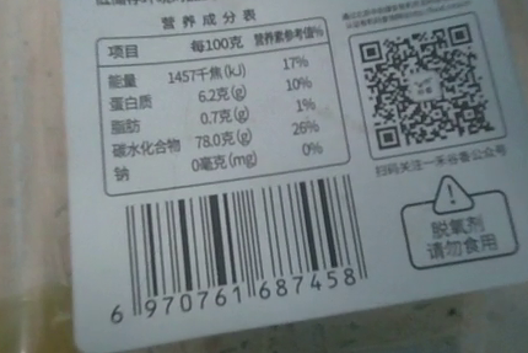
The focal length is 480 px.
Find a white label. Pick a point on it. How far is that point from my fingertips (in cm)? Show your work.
Where the fingertips would meet: pixel (317, 310), depth ≈ 9.3 cm
White label: pixel (301, 144), depth ≈ 6.2 cm
Ahead = object depth − fingertip depth = 6.2 − 9.3 = -3.1 cm
Right of the fingertips ≈ -0.2 cm
Down from the fingertips ≈ -3.3 cm
Total distance = √(ahead² + right² + down²) = √((-3.1)² + (-0.2)² + (-3.3)²) = 4.5 cm
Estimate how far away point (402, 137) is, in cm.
6.3
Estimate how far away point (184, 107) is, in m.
0.063
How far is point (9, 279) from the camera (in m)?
0.104
